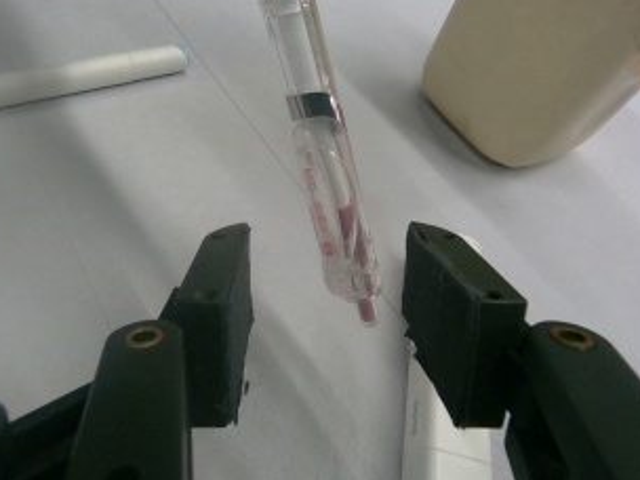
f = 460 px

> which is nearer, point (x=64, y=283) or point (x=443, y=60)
point (x=64, y=283)
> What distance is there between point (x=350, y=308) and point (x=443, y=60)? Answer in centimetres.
14.2 centimetres
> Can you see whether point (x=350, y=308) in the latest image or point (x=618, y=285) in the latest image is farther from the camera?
point (x=618, y=285) in the latest image
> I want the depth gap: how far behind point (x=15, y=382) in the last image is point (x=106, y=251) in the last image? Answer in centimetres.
3.0 centimetres
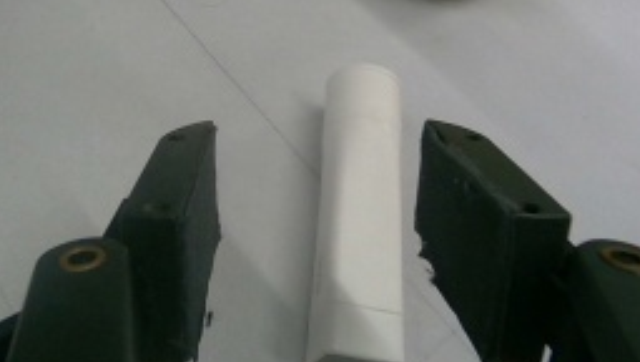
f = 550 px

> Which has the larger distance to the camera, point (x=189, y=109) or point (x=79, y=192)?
point (x=189, y=109)
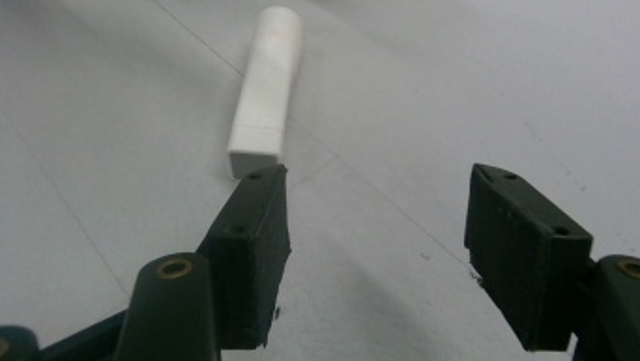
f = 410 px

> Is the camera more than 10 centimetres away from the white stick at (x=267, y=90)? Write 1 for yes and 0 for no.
1
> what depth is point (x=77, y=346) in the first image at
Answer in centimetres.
13.4 centimetres
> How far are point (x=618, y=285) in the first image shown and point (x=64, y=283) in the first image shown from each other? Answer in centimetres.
22.9 centimetres
